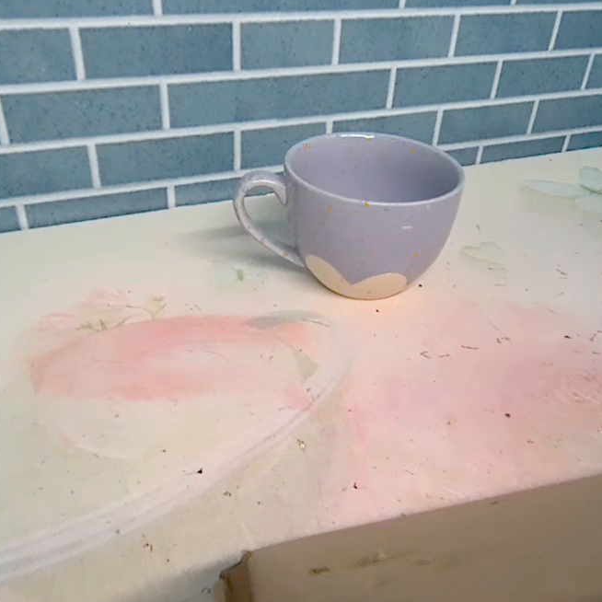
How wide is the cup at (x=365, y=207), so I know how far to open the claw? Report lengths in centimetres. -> 12.3 centimetres
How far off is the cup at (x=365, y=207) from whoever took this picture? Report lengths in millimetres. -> 371 millimetres
